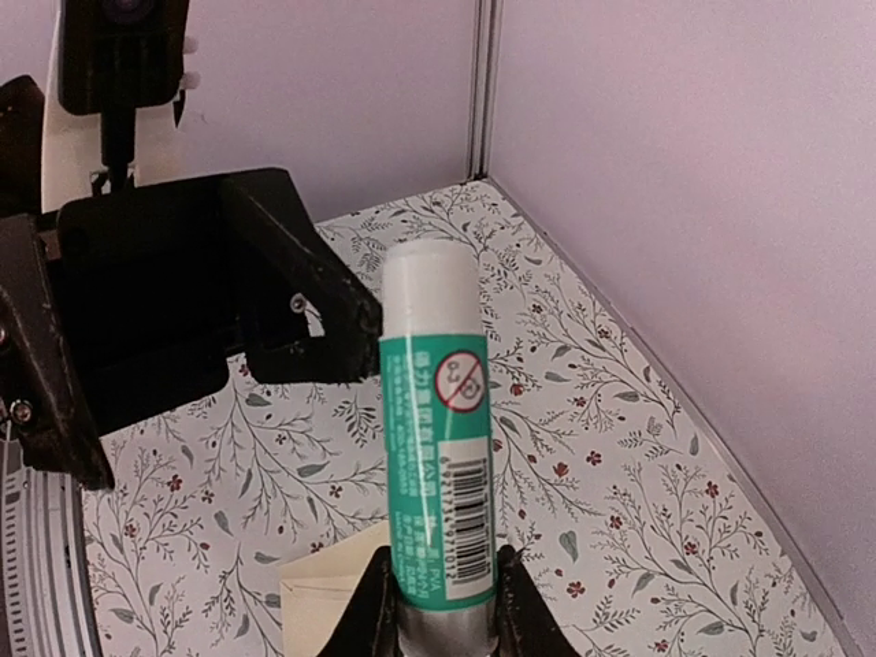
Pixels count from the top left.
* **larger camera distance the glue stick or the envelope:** The envelope.
